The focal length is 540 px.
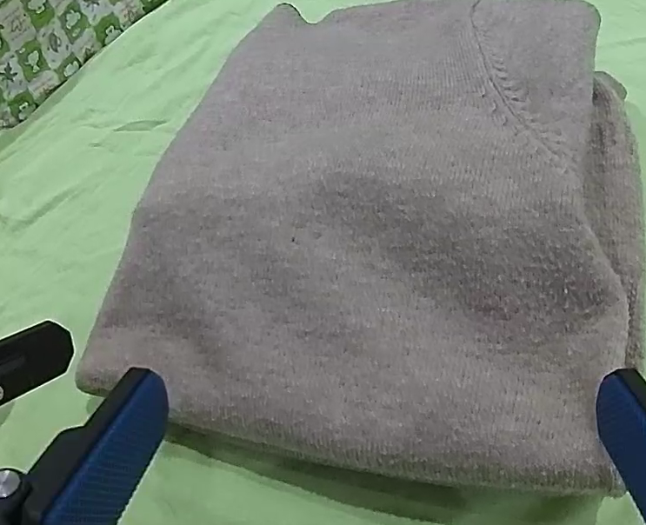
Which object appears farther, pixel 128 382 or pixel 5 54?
pixel 5 54

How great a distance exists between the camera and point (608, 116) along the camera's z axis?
190 millimetres

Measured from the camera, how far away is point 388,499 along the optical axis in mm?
175

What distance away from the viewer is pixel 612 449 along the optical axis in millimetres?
97

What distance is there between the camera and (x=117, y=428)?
9.2 cm

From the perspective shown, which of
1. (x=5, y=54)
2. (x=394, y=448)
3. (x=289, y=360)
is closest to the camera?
(x=394, y=448)

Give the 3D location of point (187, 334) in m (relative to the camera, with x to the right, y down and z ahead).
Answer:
(-0.053, 0.028, 0.202)

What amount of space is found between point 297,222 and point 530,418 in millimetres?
106

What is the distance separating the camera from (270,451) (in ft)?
0.631

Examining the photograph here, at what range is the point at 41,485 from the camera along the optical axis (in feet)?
0.241

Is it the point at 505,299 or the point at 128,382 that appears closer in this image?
the point at 128,382

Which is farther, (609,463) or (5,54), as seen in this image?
(5,54)

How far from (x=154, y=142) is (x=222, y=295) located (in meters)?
0.231

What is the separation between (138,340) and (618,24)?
0.348 m

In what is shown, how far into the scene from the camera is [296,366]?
17.5 centimetres

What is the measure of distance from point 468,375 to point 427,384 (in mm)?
13

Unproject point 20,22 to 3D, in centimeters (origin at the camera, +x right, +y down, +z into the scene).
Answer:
(-36.3, -26.9, 50.0)

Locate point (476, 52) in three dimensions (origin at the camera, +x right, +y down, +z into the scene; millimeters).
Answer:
(70, -98, 226)

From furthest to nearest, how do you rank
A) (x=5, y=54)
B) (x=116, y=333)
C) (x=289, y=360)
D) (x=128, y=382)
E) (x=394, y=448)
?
(x=5, y=54)
(x=116, y=333)
(x=289, y=360)
(x=394, y=448)
(x=128, y=382)

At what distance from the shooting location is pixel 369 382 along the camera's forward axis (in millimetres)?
162

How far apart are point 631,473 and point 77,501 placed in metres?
0.102

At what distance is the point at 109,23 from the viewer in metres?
0.545

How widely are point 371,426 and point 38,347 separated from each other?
0.343ft
